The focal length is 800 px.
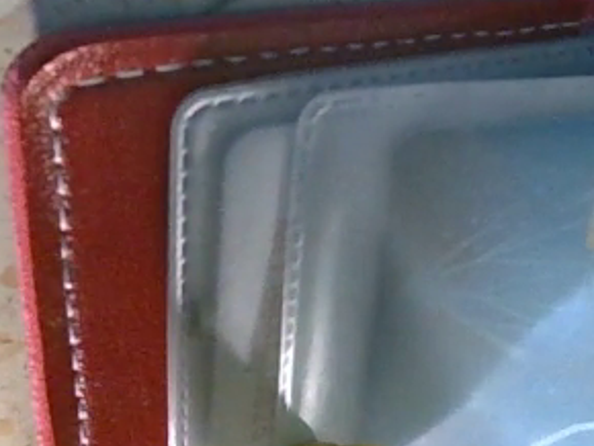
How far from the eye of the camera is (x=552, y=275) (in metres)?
0.090

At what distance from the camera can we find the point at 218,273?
0.074 metres

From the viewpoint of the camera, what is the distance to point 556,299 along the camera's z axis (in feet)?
0.303

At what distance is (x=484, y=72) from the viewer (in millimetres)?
77

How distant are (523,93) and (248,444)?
0.154 feet

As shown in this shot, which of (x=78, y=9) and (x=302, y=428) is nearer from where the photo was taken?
(x=78, y=9)

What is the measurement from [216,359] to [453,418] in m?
0.034

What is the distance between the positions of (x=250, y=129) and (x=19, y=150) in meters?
0.018

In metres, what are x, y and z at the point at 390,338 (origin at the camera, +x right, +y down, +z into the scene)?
(0.010, 0.013, 0.087)

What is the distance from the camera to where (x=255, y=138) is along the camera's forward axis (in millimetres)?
68

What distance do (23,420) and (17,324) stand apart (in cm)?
1.2

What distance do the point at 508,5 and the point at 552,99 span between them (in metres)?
0.010

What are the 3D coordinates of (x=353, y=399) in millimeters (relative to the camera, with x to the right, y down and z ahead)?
(6, 20, 89)

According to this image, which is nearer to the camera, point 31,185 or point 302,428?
point 31,185

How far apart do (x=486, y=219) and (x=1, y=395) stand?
51mm

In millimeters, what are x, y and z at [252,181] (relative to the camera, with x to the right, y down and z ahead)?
(-4, -4, 70)

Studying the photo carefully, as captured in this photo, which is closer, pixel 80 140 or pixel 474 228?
pixel 80 140

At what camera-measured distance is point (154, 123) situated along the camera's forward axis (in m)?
0.064

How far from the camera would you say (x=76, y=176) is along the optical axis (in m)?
0.064

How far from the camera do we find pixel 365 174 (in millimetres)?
75

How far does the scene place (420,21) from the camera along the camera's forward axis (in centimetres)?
7.3
